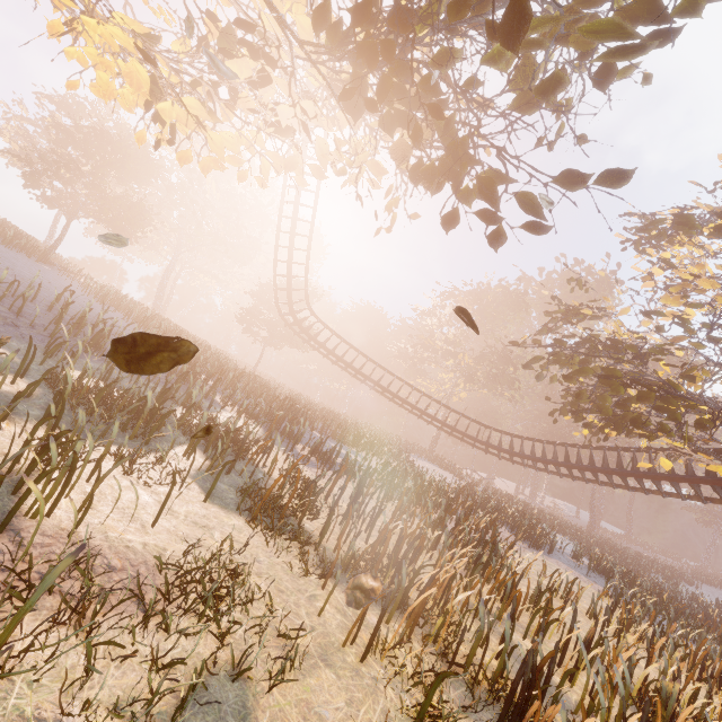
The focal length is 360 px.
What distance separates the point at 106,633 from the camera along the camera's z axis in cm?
326

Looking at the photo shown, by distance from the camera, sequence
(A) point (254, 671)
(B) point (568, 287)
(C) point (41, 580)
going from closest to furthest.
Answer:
(C) point (41, 580) → (A) point (254, 671) → (B) point (568, 287)

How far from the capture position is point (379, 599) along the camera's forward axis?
6.33 m

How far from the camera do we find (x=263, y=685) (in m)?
3.59

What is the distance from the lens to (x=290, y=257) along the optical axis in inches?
899

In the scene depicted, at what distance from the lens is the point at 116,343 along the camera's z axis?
175cm

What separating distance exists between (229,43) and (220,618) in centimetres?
882

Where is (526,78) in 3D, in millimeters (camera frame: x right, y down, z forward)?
(2087, -3569, 4559)

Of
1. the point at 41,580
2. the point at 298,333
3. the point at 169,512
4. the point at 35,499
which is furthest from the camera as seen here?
the point at 298,333

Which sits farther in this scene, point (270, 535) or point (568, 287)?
point (568, 287)

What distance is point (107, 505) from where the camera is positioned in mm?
4980

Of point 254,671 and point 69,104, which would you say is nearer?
point 254,671

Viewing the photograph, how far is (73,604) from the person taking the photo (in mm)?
3365

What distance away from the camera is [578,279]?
17.1m

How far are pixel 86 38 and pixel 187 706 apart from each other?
30.2 ft

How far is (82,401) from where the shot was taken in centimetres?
697

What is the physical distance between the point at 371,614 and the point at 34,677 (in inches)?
174

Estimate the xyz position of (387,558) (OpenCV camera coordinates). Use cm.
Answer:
(59, 440, 802)

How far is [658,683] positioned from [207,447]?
35.5 ft

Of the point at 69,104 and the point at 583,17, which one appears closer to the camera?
the point at 583,17

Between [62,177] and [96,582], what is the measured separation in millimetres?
32948

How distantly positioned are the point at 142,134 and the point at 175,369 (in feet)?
23.4

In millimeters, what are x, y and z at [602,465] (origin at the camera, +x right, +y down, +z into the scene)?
(13532, 5835, 20188)
